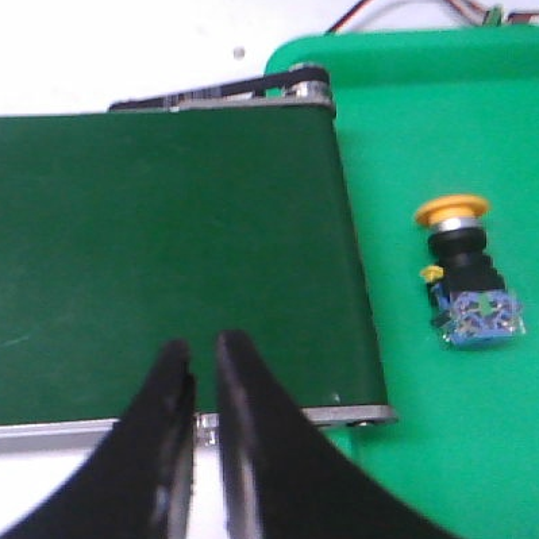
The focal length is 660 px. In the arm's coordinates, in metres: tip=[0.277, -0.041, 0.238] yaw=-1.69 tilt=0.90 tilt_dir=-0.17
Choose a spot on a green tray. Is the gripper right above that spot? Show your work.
Green tray: pixel (508, 445)
Going straight down, the gripper lands at: (191, 523)
Error right in the picture: about 0.153 m
Error up in the picture: about 0.031 m
Picture right, in the arm's axes = (cos(yaw), sin(yaw)) = (cos(-1.69), sin(-1.69)) = (-0.119, -0.993)
Picture up, in the arm's axes = (-sin(yaw), cos(yaw)) = (0.993, -0.119)
Move = error right * picture right + error up * picture up = 0.153 * (-0.119, -0.993) + 0.031 * (0.993, -0.119) = (0.013, -0.156) m
Goal = tip + move = (0.277, -0.041) + (0.013, -0.156) = (0.290, -0.197) m
Distance to move = sqrt(0.013^2 + (-0.156)^2) = 0.157 m
Lined up (within 0.02 m)? 0.157 >= 0.02, so no
